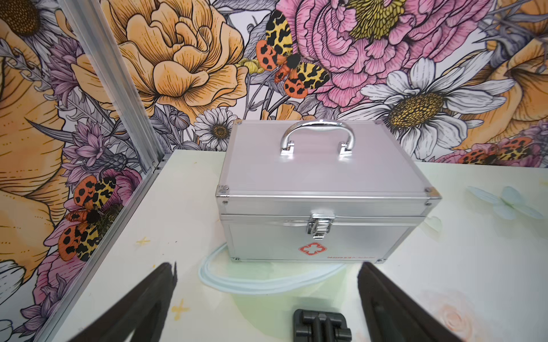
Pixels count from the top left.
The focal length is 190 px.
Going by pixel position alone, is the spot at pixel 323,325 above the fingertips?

No

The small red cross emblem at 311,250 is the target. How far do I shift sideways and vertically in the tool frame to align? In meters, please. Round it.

Right by 0.07 meters; down by 0.15 meters

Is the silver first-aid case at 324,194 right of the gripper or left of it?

Right

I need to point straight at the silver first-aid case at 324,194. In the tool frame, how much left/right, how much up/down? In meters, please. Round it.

Right by 0.06 meters; down by 0.04 meters

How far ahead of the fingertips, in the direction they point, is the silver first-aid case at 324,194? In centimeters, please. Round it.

Roughly 12 centimeters

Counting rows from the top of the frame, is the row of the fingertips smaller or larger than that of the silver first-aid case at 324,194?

Larger

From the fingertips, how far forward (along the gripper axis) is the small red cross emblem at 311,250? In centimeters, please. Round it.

Roughly 14 centimeters

